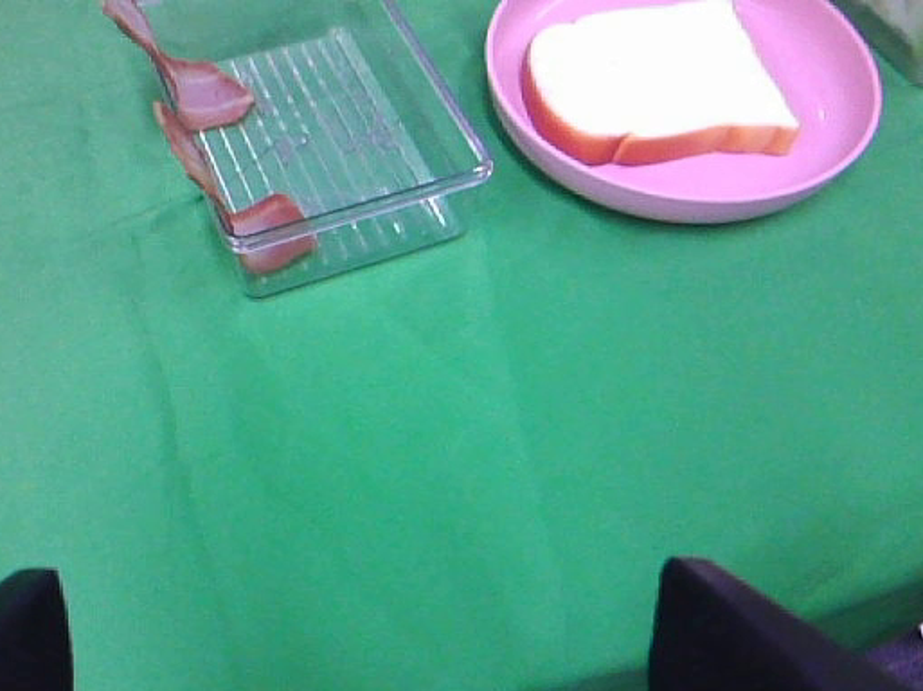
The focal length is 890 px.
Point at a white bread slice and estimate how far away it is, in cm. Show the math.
Location: (643, 85)
Endpoints: (524, 92), (768, 74)
Span in pixels = sqrt((768 - 524)^2 + (92 - 74)^2) = 245 px
Real span: about 13.0 cm
Distance = focal length * real span / span in pixels = 890 * 13.0 / 245 = 47.2 cm
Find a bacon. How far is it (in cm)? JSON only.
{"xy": [211, 99], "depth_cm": 50.4}
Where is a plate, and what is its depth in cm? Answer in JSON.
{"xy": [815, 54], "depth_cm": 51.2}
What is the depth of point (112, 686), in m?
0.343
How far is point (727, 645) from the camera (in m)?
0.100
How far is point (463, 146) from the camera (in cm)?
43.5
